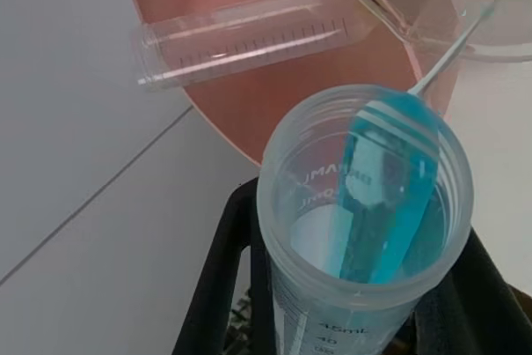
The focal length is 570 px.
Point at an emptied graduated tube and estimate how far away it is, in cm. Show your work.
Position in the image: (201, 47)
Opposite edges: (245, 2), (260, 66)
Size in the image = √((260 − 245)² + (66 − 2)²) = 66 px
True size ≈ 2.9 cm
Distance from the camera = focal length × true size ÷ size in the image = 570 × 2.9 ÷ 66 = 25.0 cm
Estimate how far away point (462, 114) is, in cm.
29.2
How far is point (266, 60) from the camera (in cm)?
25.6
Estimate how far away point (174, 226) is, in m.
0.53
